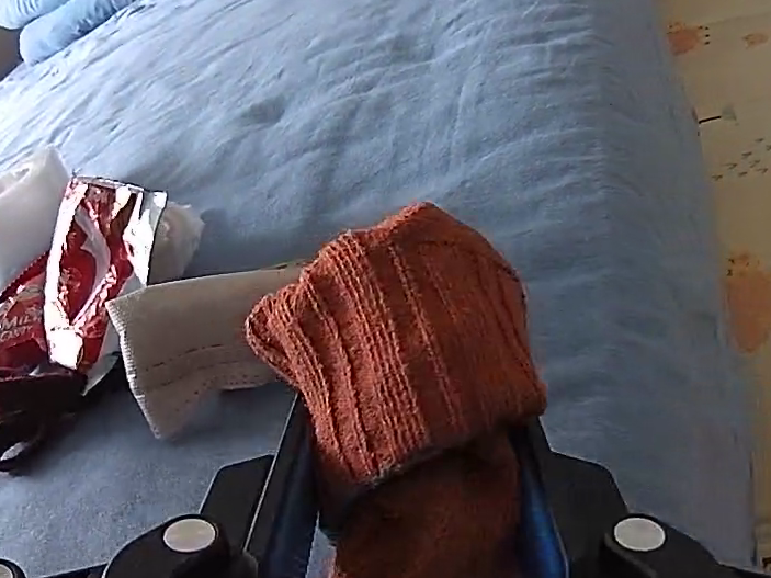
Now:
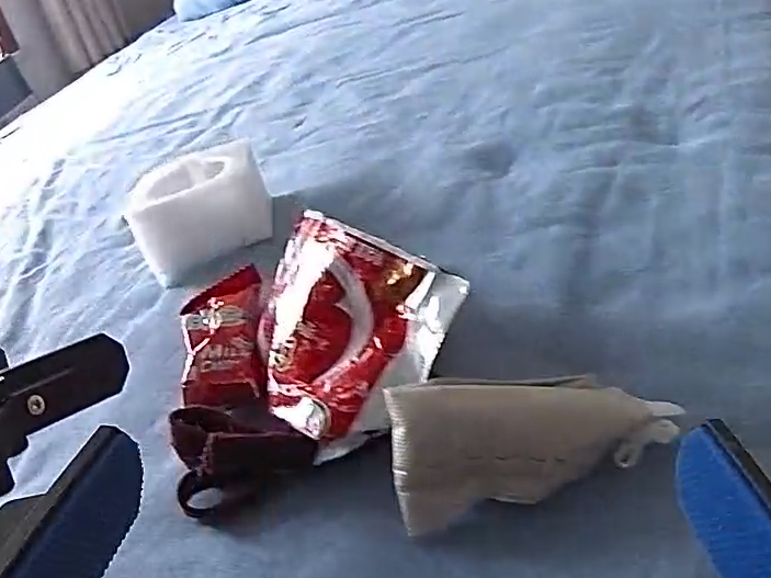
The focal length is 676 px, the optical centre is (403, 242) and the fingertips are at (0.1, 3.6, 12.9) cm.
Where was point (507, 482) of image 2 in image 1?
[228, 369]
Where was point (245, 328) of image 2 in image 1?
[37, 299]
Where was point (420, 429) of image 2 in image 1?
[138, 331]
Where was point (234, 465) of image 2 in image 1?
[16, 410]
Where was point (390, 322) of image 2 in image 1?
[120, 251]
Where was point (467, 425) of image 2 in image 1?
[179, 319]
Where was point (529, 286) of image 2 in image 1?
[278, 209]
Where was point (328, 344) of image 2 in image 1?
[80, 285]
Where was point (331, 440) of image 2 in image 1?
[88, 367]
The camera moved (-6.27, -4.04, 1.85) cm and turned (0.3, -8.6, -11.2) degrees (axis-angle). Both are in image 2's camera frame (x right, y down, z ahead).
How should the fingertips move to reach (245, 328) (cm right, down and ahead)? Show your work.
In image 1: (37, 299)
Lens distortion: too large to triangulate
Estimated depth ≈ 30.0 cm
Right of the camera ≈ -7.2 cm
Down from the camera ≈ 3.9 cm
From the fingertips = (right, down, depth) − fingertips = (-7.2, 3.9, 30.0) − (0.1, 3.6, 12.9) = (-7.3, 0.3, 17.1) cm
Would the fingertips close on that exact spot? no
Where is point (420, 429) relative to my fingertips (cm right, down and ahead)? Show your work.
In image 1: (138, 331)
Lens distortion: too large to triangulate
Estimated depth ≈ 19.3 cm
Right of the camera ≈ 0.5 cm
Down from the camera ≈ 5.5 cm
From the fingertips = (right, down, depth) − fingertips = (0.5, 5.5, 19.3) − (0.1, 3.6, 12.9) = (0.4, 1.9, 6.4) cm
Would the fingertips close on that exact spot? no
